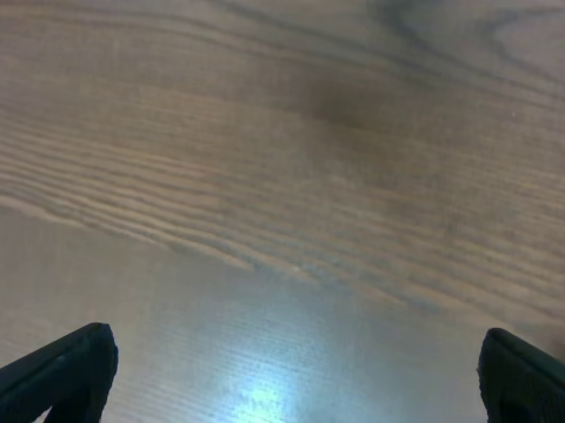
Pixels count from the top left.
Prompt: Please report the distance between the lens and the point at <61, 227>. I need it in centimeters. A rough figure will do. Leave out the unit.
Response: 36

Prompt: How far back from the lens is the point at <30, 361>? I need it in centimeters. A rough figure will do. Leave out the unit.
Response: 7

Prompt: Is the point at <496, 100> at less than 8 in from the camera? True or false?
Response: false

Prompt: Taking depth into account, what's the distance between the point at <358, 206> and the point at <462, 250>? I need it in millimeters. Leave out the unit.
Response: 94

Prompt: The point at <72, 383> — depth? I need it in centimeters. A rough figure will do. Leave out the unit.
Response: 8

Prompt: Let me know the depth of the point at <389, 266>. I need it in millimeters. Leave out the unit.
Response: 320

